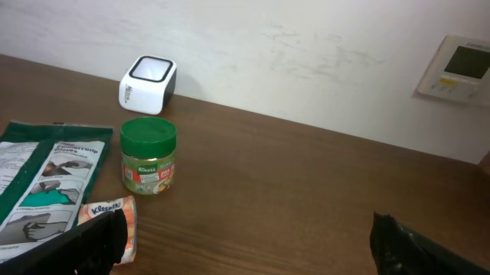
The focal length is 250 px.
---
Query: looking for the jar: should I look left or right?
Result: left
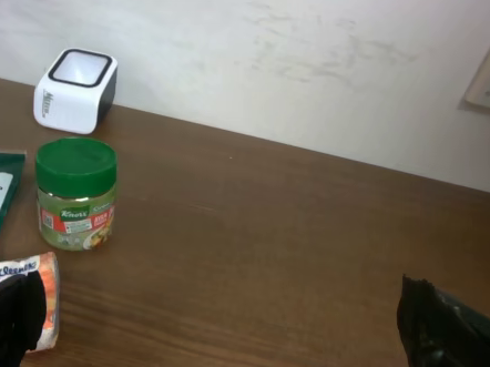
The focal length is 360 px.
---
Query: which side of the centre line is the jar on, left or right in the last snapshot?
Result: left
